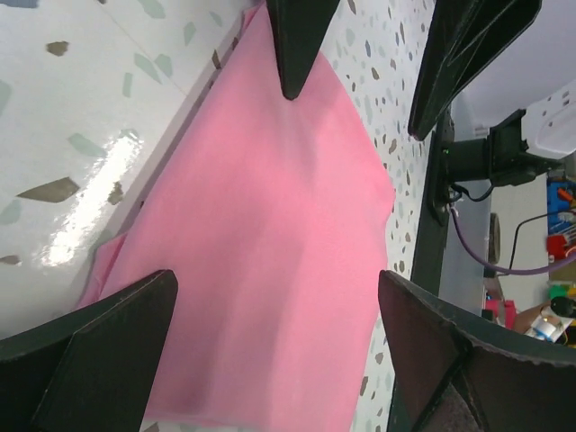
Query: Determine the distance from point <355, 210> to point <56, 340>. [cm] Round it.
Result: 23
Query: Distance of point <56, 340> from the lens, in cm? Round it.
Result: 8
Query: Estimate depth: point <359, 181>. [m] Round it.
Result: 0.28
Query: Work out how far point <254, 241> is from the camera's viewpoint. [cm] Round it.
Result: 18
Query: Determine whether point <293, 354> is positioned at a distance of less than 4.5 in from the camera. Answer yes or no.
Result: no
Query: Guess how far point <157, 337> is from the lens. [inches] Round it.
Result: 5
